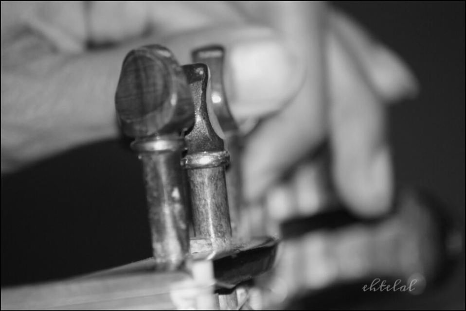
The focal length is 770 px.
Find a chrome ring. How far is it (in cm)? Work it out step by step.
Pixel: (158, 145)
Edges: (131, 146), (185, 144)
Size in the image = sqrt((185 - 131)**2 + (146 - 144)**2) = 54 px
True size ~ 1.2 cm
Distance = focal length * true size / size in the image = 770 * 1.2 / 54 = 17.1 cm
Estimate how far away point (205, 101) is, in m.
0.194
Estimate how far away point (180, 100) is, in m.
0.173
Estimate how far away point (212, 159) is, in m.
0.193
